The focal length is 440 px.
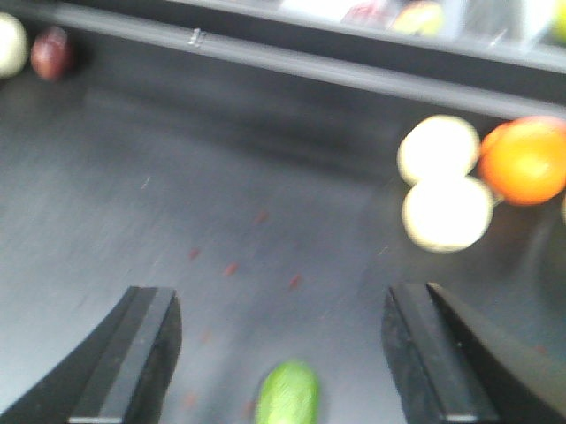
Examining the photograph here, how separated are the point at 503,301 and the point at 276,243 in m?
0.251

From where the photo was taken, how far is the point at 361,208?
1.767ft

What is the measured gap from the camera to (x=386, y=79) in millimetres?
578

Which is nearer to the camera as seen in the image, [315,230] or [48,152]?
[315,230]

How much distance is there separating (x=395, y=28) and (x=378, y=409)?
500mm

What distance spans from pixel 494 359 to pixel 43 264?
51.7 centimetres

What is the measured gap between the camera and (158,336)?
99mm

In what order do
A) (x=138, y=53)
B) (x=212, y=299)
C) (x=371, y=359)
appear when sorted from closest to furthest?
(x=371, y=359) < (x=212, y=299) < (x=138, y=53)

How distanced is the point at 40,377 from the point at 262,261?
240 millimetres

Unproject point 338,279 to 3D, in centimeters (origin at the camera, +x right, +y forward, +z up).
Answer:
(6.3, 48.1, -9.2)

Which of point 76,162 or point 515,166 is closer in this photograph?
point 515,166

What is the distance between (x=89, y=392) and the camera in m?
0.079

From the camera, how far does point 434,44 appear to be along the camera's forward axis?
24.38 inches

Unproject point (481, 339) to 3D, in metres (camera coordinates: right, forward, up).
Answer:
(0.042, 0.092, -0.030)

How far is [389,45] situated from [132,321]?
24.85 inches

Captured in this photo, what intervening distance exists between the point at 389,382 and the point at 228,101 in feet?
1.463

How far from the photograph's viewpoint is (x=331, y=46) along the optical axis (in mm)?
681

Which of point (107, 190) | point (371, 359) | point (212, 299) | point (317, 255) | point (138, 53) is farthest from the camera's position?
point (138, 53)

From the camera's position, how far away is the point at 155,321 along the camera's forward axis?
104mm

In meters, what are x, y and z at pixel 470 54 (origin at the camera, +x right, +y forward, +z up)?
(0.264, 0.612, 0.199)

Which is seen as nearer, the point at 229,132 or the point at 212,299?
the point at 212,299

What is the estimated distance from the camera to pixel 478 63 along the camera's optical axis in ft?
2.036

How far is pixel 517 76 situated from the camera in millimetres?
615
